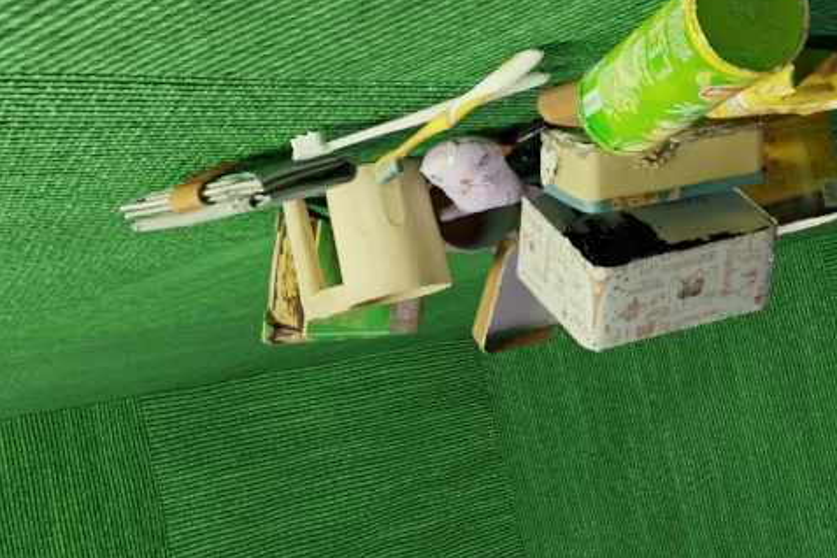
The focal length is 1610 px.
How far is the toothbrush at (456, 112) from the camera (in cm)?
104.5
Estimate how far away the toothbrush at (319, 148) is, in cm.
106.5
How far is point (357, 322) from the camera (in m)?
1.30
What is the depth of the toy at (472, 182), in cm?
125.1
